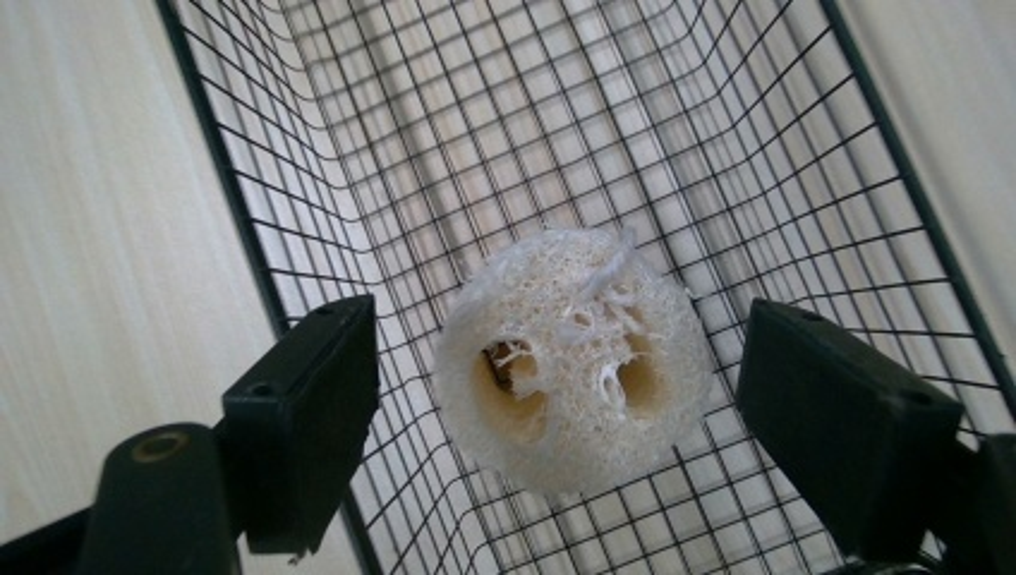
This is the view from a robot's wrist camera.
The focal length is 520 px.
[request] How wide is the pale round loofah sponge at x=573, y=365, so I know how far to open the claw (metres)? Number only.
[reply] 0.059
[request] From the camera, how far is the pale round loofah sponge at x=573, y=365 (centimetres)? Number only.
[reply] 11.5
